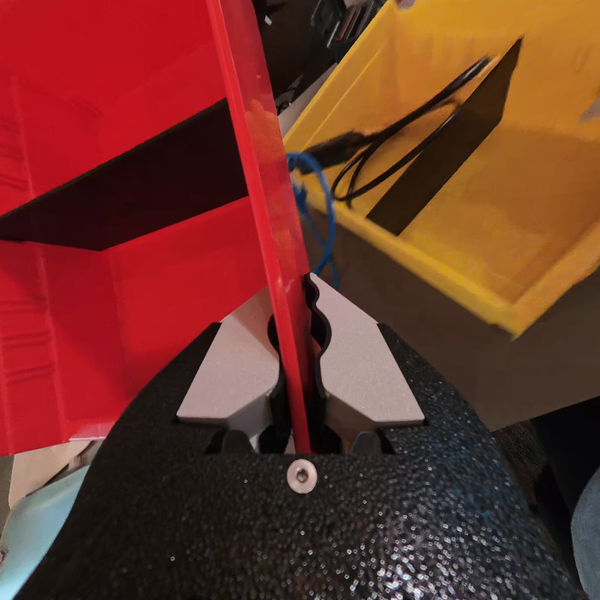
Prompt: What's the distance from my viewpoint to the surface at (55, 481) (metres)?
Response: Maybe 0.316 metres.

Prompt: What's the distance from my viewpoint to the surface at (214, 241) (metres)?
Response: Maybe 0.193 metres.

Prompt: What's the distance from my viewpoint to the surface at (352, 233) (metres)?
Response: Maybe 0.332 metres.

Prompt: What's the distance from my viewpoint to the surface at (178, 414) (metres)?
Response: Maybe 0.064 metres.

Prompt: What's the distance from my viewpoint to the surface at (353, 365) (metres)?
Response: Maybe 0.078 metres.

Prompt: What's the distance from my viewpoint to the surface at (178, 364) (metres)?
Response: Maybe 0.078 metres.

